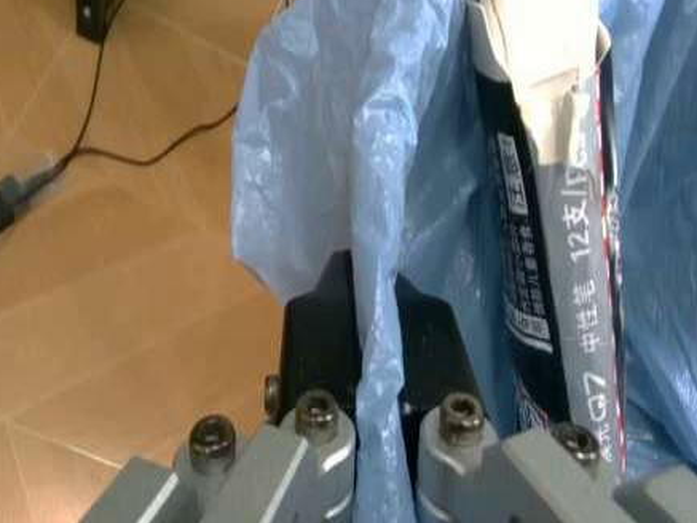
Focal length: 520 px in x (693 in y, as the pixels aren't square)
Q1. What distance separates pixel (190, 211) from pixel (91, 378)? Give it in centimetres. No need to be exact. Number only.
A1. 32

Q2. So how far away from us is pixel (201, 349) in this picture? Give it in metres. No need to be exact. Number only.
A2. 0.92

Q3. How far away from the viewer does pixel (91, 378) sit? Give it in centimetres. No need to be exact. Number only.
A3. 83

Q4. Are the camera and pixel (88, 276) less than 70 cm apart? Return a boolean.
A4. False

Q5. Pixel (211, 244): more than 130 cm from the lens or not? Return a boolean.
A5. False

